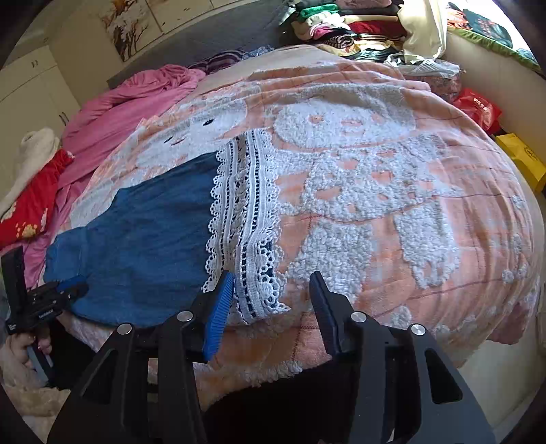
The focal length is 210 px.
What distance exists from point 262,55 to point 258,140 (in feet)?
5.009

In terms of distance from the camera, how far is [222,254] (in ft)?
0.567

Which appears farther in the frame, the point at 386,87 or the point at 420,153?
the point at 386,87

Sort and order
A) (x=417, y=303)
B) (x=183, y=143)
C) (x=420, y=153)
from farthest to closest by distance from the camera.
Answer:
(x=183, y=143) > (x=420, y=153) > (x=417, y=303)

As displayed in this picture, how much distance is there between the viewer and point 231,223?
0.623 ft

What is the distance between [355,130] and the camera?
0.756 feet

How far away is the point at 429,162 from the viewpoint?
0.166 metres

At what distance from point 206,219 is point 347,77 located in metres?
0.414

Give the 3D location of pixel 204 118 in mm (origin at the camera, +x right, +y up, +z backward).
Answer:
(-156, 252, -434)

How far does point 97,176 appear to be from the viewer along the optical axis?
583mm

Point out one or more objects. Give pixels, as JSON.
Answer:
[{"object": "lace hem", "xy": [246, 212]}, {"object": "red bag", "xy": [478, 109]}]

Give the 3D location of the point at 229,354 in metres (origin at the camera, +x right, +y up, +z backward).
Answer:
(-0.031, -0.099, -0.135)

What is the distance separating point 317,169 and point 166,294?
0.192 m

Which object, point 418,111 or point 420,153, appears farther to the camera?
point 418,111

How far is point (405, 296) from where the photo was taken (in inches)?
4.18

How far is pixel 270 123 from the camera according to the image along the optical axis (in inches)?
11.73

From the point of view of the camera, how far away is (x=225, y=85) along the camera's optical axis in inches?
27.25

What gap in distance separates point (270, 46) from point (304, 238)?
2.152m
